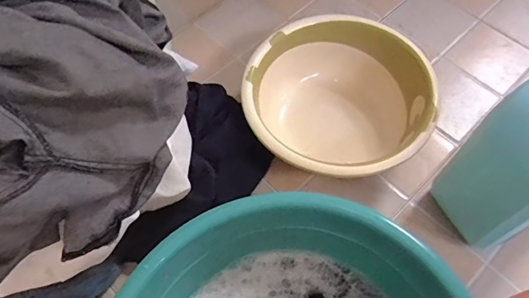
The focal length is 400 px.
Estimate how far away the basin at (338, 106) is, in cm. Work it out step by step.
Endpoints: (240, 96), (438, 96)
True size ~ 35.4 cm
Apparent size = 438 - 240 = 198 px
Depth = focal length * true size / apparent size = 400 * 35.4 / 198 = 71.5 cm
